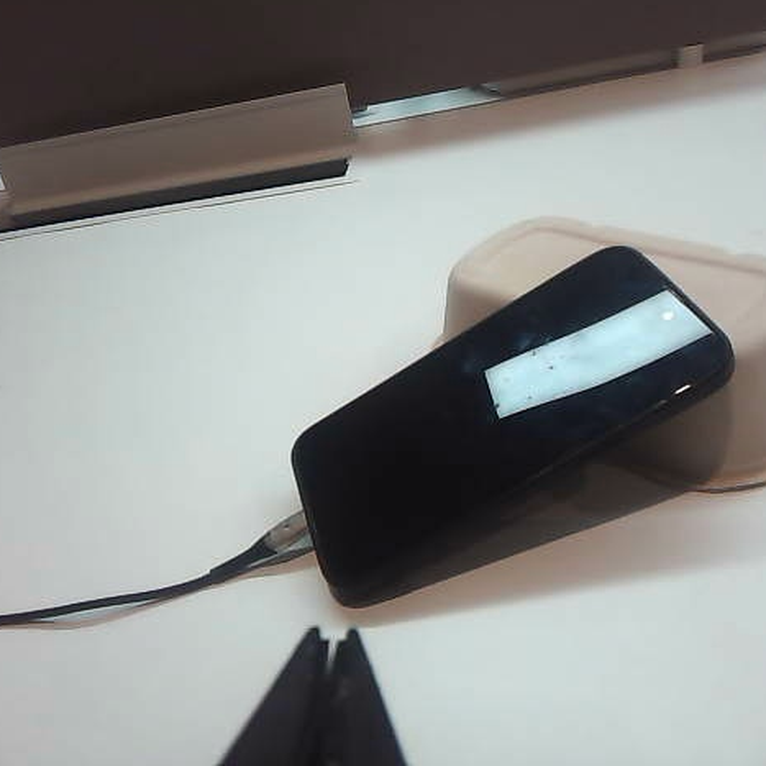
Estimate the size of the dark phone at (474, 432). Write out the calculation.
True span ≈ 16.1 cm
Edge pixels: (312, 536), (686, 298)
Span in pixels = √((686 - 312)² + (536 - 298)²) = 443 px
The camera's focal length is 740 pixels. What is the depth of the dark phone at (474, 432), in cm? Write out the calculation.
Depth = focal length × true span / span in pixels = 740 × 16.1 / 443 = 26.9 cm
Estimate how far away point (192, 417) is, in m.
0.387
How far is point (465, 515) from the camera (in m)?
0.255
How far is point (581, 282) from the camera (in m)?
0.290
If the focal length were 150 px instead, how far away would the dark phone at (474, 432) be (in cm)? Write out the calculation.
Depth = focal length × true span / span in pixels = 150 × 16.1 / 443 = 5.5 cm
